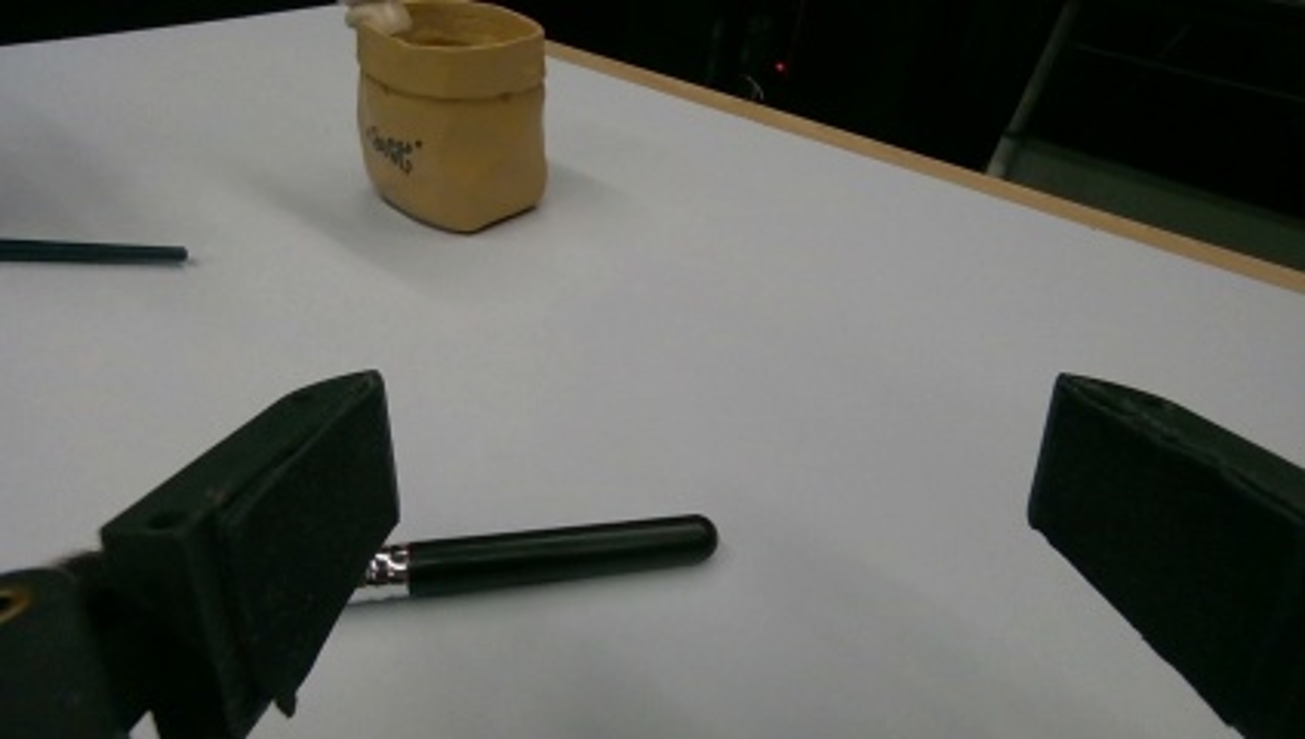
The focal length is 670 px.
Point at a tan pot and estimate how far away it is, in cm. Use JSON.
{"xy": [450, 81], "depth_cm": 25.0}
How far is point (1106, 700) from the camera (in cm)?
15.1
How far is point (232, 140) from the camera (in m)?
0.34
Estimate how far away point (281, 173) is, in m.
0.32
